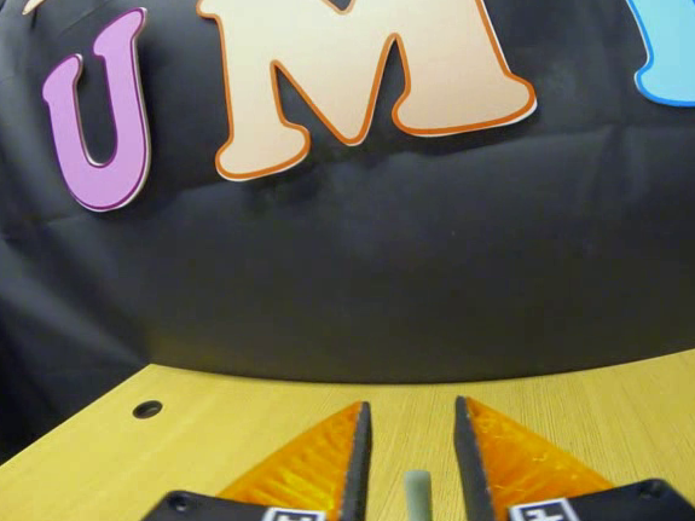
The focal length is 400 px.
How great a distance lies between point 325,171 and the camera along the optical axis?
1.355 ft

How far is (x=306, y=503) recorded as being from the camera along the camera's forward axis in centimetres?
8.2

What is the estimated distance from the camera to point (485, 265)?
1.308ft

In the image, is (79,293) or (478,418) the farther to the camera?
(79,293)

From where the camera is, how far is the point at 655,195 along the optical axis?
0.308 metres

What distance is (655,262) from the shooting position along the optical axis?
33.2 cm

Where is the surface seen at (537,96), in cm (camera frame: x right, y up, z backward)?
(18.4, 18.6, -31.8)

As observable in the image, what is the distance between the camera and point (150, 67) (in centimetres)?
42.0

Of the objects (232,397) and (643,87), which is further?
(232,397)

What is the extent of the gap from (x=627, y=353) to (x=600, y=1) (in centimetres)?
48.3

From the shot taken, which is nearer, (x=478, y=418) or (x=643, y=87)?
(x=478, y=418)

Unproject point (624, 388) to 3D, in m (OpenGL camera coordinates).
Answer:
(0.310, -0.177, -0.341)

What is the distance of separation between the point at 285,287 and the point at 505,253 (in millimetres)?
270

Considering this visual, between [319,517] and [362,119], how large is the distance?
387 mm

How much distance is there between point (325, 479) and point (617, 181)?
1.296 ft

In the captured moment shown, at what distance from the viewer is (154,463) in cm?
38.3

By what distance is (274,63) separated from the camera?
37.9cm

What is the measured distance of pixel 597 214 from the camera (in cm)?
33.8

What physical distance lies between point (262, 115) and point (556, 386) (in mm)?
500

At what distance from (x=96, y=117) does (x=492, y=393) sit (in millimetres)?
690

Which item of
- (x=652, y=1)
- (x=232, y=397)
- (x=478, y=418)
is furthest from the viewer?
(x=232, y=397)

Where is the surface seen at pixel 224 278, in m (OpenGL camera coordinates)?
(-0.171, -0.030, -0.516)

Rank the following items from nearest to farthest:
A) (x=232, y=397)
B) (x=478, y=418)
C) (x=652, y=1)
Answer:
(x=478, y=418) < (x=652, y=1) < (x=232, y=397)
